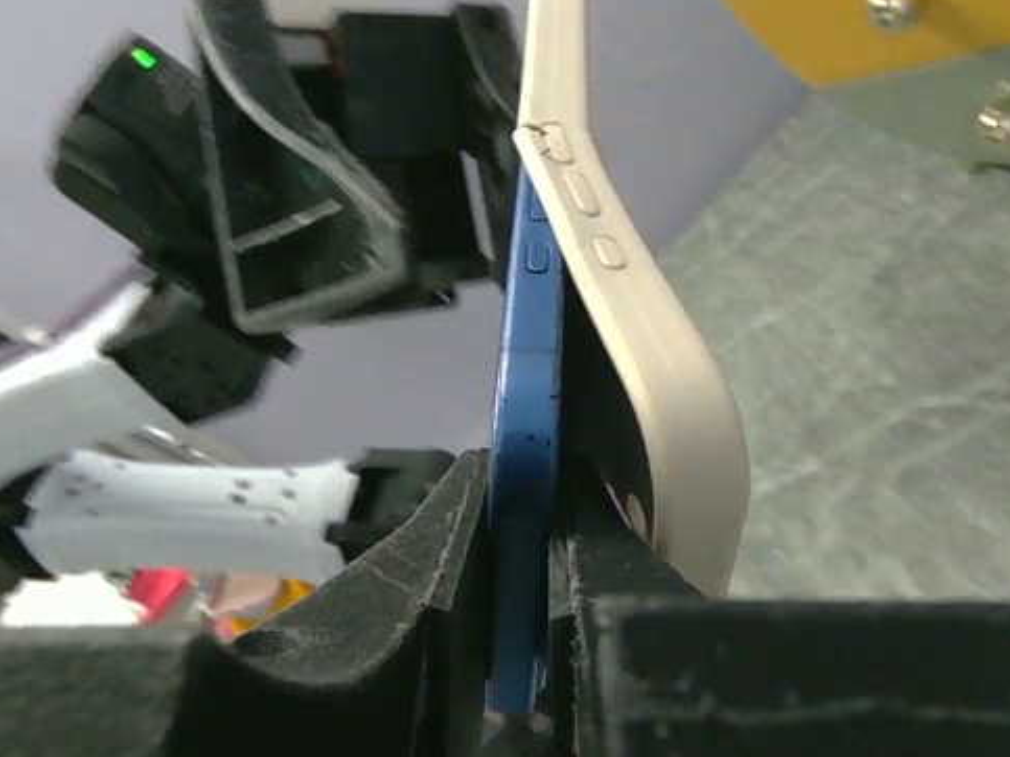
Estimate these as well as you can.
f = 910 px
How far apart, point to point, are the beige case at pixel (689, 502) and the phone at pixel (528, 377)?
roughly 0.026 metres

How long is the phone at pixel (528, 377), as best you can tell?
roughly 0.076 metres

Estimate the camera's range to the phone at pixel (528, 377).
roughly 0.120 metres

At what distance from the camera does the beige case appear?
roughly 0.114 metres

